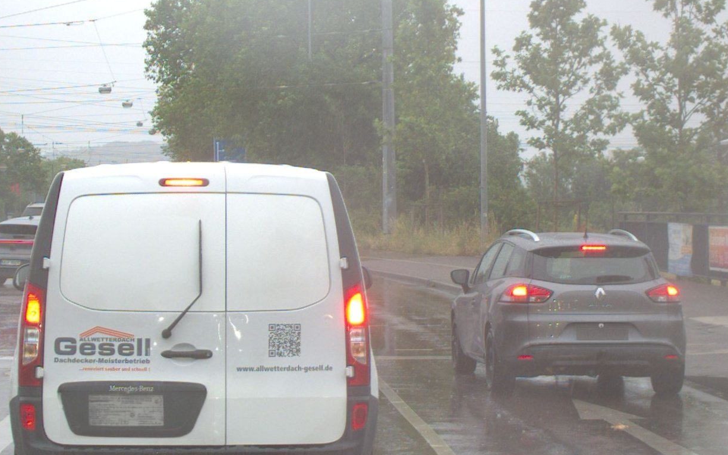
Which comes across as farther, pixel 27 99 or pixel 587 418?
pixel 587 418

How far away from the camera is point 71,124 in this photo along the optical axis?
30.6 feet

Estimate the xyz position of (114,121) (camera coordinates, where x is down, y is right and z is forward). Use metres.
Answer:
(-0.49, -1.14, 9.33)

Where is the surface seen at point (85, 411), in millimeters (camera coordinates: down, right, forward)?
(843, -1282, 9321)

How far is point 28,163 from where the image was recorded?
9.32m

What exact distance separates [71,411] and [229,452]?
2.47ft

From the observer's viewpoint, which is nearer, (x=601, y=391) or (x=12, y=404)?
(x=12, y=404)

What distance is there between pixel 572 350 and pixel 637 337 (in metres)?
0.57

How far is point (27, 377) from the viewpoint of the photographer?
9.36m

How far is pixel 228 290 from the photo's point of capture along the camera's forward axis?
30.6 ft

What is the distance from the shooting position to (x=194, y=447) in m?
9.33

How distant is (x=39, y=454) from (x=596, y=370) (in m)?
9.30

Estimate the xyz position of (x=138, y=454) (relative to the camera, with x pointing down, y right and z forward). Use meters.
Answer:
(1.04, -1.04, 9.32)

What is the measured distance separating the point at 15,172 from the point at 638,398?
30.4 feet

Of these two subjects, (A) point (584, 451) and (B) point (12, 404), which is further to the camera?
(A) point (584, 451)

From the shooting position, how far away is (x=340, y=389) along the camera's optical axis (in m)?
9.45

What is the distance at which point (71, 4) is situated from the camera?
9315 millimetres

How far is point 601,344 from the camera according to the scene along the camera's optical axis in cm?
1750

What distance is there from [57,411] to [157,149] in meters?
1.29

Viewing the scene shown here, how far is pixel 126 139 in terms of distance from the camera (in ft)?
30.9

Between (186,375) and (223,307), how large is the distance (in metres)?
0.35
